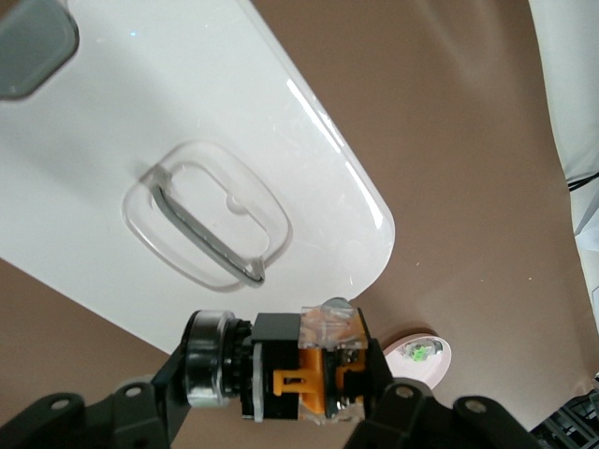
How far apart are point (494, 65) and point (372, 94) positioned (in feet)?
0.592

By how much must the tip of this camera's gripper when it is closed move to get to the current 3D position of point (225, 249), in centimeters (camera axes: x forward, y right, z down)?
(11.1, -4.8, -4.6)

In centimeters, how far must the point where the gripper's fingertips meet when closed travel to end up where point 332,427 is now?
67.0

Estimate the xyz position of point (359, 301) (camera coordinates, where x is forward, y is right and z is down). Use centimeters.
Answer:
(58.9, 9.3, 11.9)

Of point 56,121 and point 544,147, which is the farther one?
point 544,147

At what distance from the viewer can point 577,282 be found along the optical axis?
2.577 ft

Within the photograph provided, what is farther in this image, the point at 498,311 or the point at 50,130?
the point at 498,311

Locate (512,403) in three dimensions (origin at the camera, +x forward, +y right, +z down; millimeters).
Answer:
(946, 553, 461)

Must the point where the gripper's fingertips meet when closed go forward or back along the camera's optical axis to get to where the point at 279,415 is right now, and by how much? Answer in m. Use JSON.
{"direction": "back", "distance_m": 0.038}

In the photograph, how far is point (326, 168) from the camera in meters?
0.289

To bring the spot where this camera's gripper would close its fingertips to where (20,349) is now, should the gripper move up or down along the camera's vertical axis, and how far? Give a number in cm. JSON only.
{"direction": "down", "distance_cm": 8.4}

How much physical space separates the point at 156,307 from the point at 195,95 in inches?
6.71

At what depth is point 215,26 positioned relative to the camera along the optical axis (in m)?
0.222

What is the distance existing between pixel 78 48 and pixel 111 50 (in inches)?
0.68

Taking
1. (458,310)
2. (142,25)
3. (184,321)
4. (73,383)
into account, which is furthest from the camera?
(458,310)

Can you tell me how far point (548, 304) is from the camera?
78.7 cm

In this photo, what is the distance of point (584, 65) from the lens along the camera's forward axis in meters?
0.525

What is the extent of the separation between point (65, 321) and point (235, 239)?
0.966 feet

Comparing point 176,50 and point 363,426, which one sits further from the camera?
point 176,50

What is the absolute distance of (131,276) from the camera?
278mm

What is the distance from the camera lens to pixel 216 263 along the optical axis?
0.299 metres

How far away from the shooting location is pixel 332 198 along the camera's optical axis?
0.994 feet

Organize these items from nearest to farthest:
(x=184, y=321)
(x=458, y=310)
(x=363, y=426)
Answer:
(x=363, y=426)
(x=184, y=321)
(x=458, y=310)

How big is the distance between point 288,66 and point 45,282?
232 mm

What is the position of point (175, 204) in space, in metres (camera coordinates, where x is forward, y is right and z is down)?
(0.255, -0.089, -0.017)

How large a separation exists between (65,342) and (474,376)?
2.627 ft

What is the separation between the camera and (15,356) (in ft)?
1.436
